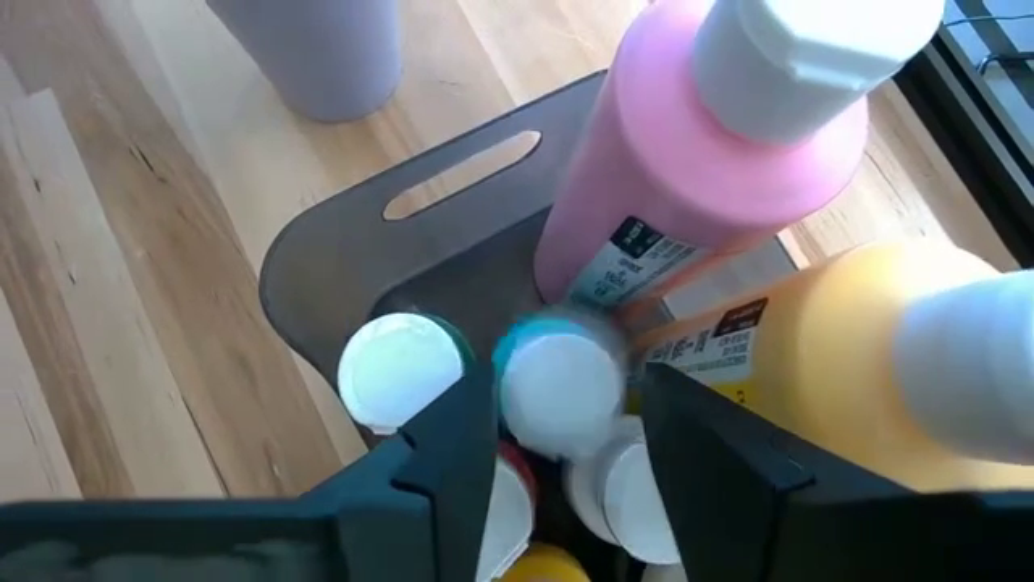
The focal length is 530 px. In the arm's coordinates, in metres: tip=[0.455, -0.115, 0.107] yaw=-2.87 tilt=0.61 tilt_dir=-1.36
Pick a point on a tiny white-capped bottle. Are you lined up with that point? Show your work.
Tiny white-capped bottle: pixel (563, 380)
Where the gripper would land if lowered vertically: (574, 381)
Gap right in the picture ≈ -0.002 m
Gap up in the picture ≈ 0.001 m
Picture right, in the arm's axes = (cos(yaw), sin(yaw)) = (cos(-2.87), sin(-2.87)) = (-0.963, -0.268)
Picture up, in the arm's axes = (-sin(yaw), cos(yaw)) = (0.268, -0.963)
Move = gap right × picture right + gap up × picture up = -0.002 × (-0.963, -0.268) + 0.001 × (0.268, -0.963) = (0.002, 0.000) m
Target = tip + move = (0.455, -0.115) + (0.002, 0.000) = (0.457, -0.115) m
Length of the move = √(0.002² + 0.000²) = 0.002 m
Lined up (within 0.02 m)? 0.002 < 0.02, so yes
